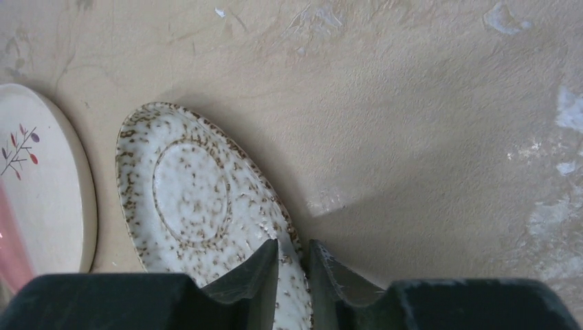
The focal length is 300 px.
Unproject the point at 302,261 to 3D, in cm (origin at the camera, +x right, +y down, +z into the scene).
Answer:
(0.3, 4.7, 15.1)

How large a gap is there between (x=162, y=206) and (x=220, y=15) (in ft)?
0.406

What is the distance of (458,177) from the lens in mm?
120

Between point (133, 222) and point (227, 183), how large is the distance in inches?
3.37

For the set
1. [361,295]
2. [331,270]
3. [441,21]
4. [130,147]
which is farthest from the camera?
[130,147]

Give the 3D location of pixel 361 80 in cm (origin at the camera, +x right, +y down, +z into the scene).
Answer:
(2.9, -4.0, 13.4)

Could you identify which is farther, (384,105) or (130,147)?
(130,147)

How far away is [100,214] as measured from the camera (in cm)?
23.9

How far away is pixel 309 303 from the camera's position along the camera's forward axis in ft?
0.491

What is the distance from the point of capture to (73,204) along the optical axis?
24.4cm

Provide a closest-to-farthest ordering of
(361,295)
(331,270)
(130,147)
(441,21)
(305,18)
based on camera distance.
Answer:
1. (361,295)
2. (331,270)
3. (441,21)
4. (305,18)
5. (130,147)

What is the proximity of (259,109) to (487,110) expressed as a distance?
0.105 m

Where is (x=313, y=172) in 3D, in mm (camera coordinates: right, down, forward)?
(9, 2, 149)

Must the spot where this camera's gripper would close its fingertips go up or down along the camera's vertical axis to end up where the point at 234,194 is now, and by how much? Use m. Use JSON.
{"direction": "up", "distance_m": 0.021}

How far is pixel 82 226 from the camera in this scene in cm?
23.0

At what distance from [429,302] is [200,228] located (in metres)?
0.169

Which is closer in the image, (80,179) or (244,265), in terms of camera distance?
(244,265)

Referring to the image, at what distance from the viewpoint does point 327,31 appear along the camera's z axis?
5.50 inches

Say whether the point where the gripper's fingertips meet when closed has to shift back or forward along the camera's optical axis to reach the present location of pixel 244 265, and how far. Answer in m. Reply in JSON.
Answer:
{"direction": "back", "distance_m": 0.049}

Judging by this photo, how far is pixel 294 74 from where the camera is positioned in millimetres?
149

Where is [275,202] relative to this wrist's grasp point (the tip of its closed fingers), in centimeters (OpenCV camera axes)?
(-0.9, -1.9, 0.7)

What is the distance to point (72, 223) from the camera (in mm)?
247

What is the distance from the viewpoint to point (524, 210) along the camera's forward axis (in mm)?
111

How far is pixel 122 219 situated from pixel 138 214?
3.6 cm

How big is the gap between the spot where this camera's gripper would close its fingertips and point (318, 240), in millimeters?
14

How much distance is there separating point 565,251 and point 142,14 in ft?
0.839
